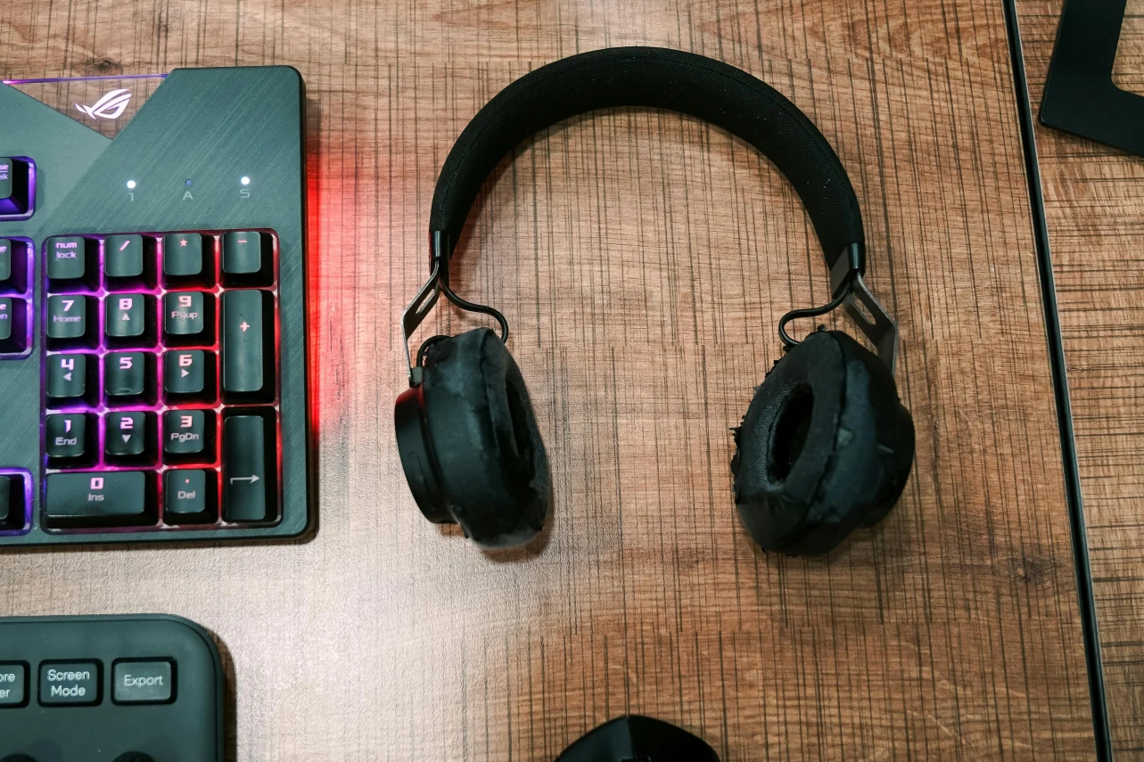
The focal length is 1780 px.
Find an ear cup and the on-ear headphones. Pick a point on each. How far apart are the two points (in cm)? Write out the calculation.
Ear cup: at (820, 447), depth: about 53.0 cm
On-ear headphones: at (802, 400), depth: about 55.9 cm
Offset across the image: about 1.1 cm
Depth offset = 55.9 - 53.0 = 2.9 cm
Distance = sqrt(offset across the image^2 + depth offset^2) = sqrt(1.1^2 + 2.9^2) = 3.1 cm
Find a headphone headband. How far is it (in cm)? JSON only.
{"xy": [674, 96], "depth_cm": 62.0}
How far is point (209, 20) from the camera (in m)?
0.649
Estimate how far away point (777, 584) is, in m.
0.580
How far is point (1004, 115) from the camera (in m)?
0.640
